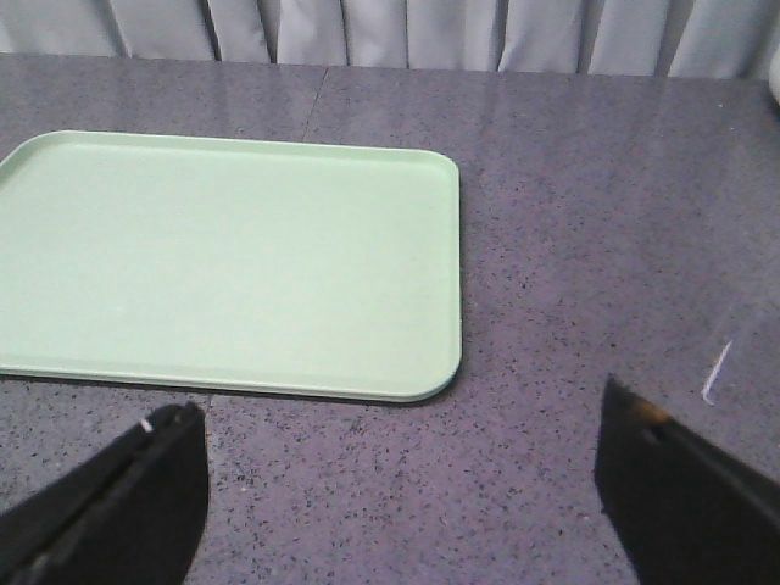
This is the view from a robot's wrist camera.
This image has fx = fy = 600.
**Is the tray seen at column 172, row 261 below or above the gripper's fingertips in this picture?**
Above.

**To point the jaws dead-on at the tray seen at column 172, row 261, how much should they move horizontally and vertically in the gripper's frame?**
Left: 6.1 in / down: 2.6 in.

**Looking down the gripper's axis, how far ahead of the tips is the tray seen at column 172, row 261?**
Around 11.7 in.

